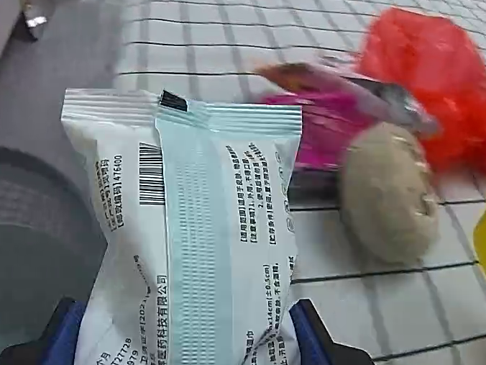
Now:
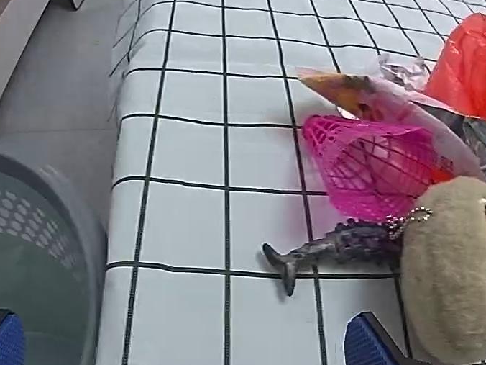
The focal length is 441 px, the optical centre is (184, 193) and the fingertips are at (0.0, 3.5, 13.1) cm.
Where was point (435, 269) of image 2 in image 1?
[365, 184]
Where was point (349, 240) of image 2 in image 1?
[299, 181]
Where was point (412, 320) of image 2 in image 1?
[355, 230]
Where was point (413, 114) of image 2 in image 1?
[342, 86]
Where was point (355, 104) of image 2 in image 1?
[298, 86]
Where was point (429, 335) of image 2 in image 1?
[368, 236]
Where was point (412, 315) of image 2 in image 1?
[354, 226]
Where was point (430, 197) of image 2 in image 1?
[356, 139]
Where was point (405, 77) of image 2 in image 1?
[338, 64]
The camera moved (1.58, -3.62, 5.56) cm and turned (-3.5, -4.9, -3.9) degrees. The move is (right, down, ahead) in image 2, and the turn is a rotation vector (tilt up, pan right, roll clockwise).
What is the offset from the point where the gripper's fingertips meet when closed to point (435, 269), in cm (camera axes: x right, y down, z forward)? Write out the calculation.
Match in image 1: (365, 184)
Lens distortion: too large to triangulate
Depth ≈ 13.5 cm
Right of the camera ≈ 8.8 cm
Down from the camera ≈ 2.6 cm
Offset = (right, down, depth) − fingertips = (8.8, 2.6, 13.5) − (0.0, 3.5, 13.1) = (8.8, -0.9, 0.4) cm
Between the fingers? no
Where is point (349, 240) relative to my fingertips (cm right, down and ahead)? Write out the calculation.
Match in image 1: (299, 181)
Lens distortion: small
Corrected for the turn = (299, 181) rotated by (3.5, 4.9, 3.9) degrees = (342, 163)
Shift in y = 163 − 240 = -77 px
Pixels from centre = 163 − 193 = -30 px
Depth = (focal length × move down − pixels from centre × move ahead) / shift = (441 × (-3.62) − (-30) × 5.56) / (-77) = (-1596.42 − (-166.8)) / (-77) = -1429.62 / (-77) = 18.6 cm
Right of the camera ≈ 7.4 cm
Down from the camera ≈ 2.1 cm
Offset = (right, down, depth) − fingertips = (7.4, 2.1, 18.6) − (0.0, 3.5, 13.1) = (7.4, -1.4, 5.5) cm
Between the fingers? no
